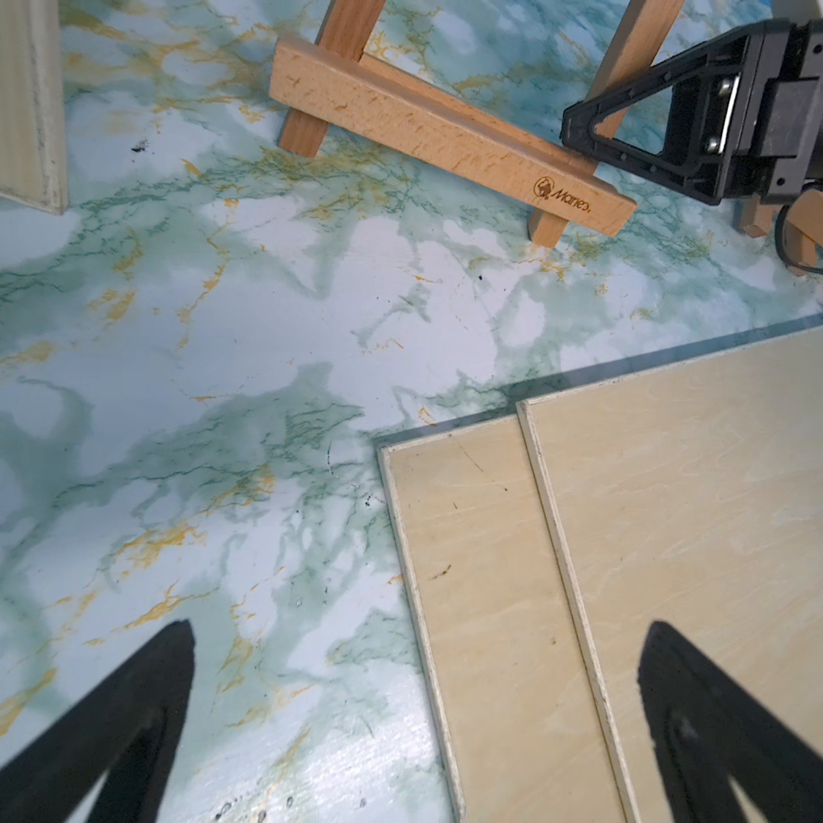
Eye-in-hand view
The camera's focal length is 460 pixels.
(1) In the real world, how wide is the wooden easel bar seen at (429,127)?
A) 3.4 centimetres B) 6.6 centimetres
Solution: A
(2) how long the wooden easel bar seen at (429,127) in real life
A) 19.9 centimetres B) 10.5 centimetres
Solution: A
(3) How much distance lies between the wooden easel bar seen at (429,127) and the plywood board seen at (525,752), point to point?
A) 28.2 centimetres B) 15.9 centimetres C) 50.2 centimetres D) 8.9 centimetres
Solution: A
